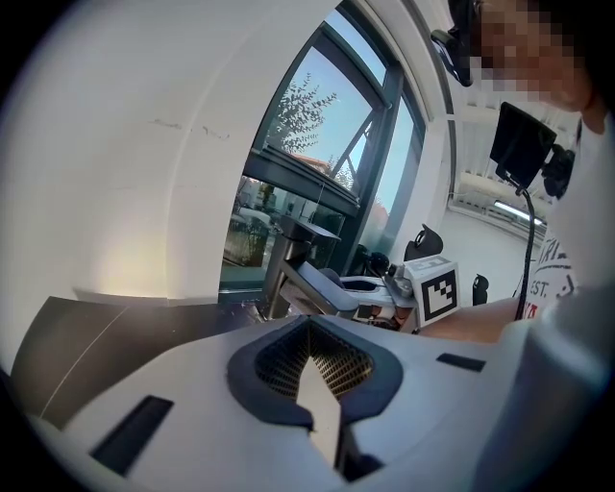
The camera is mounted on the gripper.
**I wonder if the faucet near (293, 253) is further away from the camera than pixel (372, 270).**
No.

**Say the depth of pixel (423, 248). A rough figure will do.**
About 32 inches.

**Report the depth value at pixel (349, 307). A rough figure will do.**
About 6 inches.

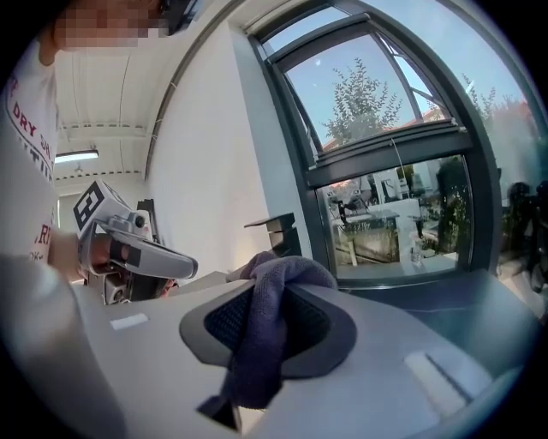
**I wonder if pixel (173, 177) is further away from the camera than pixel (375, 203).**
Yes.

**Say the depth of pixel (193, 187). A rough figure will do.**
About 25 inches.

**Report the depth value at pixel (178, 169). A rough figure will do.**
About 31 inches.

